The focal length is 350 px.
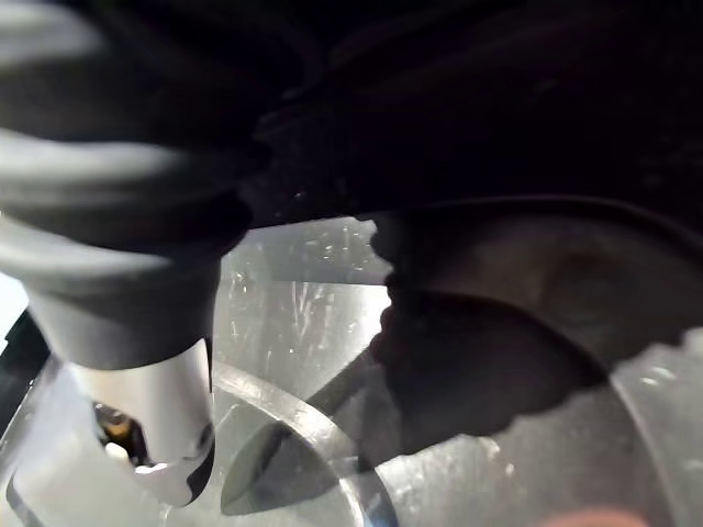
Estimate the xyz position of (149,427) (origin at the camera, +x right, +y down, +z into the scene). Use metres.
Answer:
(-0.038, 0.030, 0.072)

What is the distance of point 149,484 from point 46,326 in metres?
0.046

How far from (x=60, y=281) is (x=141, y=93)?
29 mm

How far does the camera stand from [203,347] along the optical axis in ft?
0.243

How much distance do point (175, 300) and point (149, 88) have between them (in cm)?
3.3

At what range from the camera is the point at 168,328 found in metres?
0.063

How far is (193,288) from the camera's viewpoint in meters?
0.063

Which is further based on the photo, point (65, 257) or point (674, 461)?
point (674, 461)

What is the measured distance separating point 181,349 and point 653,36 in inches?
4.89

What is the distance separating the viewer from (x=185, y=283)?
0.199 ft

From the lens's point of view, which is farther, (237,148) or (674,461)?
(674,461)

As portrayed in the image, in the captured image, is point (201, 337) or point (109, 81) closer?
point (109, 81)

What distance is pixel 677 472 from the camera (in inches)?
3.28

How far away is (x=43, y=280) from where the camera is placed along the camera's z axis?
50 millimetres

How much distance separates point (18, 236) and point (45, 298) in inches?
0.40

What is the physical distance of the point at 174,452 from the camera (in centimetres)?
7.8

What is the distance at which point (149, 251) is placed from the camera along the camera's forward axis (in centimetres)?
5.4

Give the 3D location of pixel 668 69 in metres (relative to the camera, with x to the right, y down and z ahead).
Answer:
(0.078, -0.050, 0.080)

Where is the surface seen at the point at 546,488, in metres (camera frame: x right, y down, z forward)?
(0.058, 0.057, 0.095)

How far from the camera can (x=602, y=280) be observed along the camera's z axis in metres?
0.098
